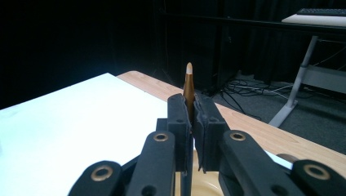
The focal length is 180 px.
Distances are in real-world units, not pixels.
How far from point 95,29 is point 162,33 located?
1.688ft

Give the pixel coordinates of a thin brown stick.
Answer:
(189,87)

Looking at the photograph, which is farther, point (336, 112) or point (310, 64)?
point (336, 112)

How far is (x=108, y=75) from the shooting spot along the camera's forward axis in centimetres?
57.1

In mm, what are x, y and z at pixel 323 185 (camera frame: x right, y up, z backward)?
(41, -24, -48)

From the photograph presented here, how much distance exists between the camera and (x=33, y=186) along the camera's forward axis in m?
0.254

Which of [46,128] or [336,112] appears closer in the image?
[46,128]

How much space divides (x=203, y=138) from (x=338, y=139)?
1627 millimetres

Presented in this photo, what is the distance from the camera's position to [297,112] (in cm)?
147.7

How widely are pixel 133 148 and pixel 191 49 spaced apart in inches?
50.04

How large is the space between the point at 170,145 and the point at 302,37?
1.958m

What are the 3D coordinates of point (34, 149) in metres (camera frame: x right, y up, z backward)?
(-0.246, -0.093, -0.313)

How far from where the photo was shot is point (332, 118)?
140.0cm

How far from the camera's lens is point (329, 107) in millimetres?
1534

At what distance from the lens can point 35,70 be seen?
34.73 inches

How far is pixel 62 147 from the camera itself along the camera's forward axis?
0.316 meters

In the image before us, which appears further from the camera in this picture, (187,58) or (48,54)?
(187,58)

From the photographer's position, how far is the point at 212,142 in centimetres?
7.6
